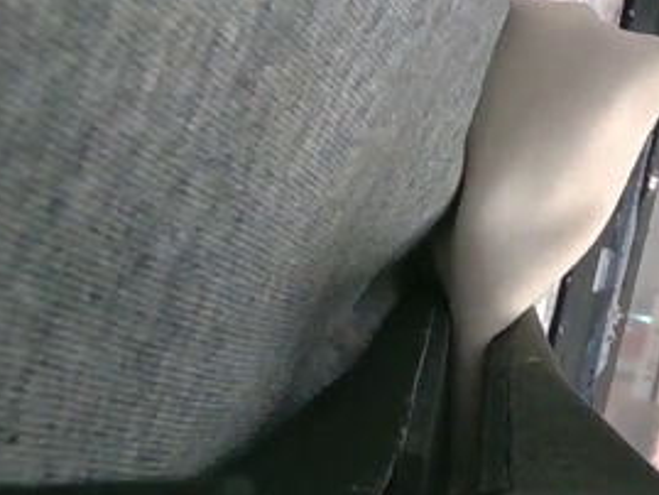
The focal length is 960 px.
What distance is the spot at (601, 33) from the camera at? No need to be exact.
approx. 5 inches
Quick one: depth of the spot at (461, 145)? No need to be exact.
approx. 5 inches
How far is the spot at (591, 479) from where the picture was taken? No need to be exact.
approx. 3 inches
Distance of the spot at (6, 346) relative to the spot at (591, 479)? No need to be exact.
approx. 2 inches
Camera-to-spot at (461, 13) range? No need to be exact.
approx. 4 inches
